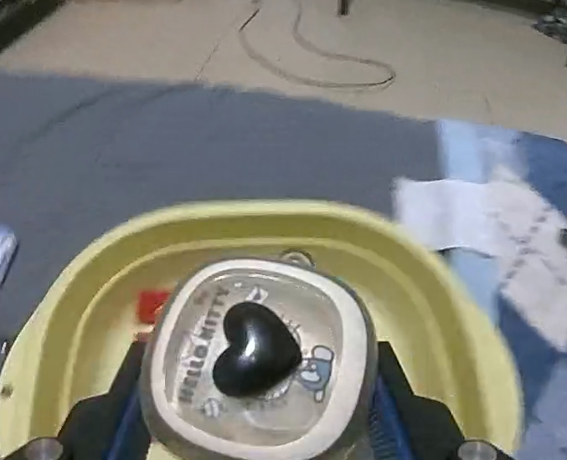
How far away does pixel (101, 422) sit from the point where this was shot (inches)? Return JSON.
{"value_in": 3.4}
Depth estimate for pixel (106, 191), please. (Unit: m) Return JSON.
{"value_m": 0.381}
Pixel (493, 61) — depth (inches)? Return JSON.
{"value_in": 58.3}
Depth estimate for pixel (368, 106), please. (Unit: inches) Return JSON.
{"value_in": 50.2}
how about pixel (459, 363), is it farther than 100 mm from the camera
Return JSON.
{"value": true}
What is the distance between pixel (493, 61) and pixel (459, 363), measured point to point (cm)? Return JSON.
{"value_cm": 146.5}
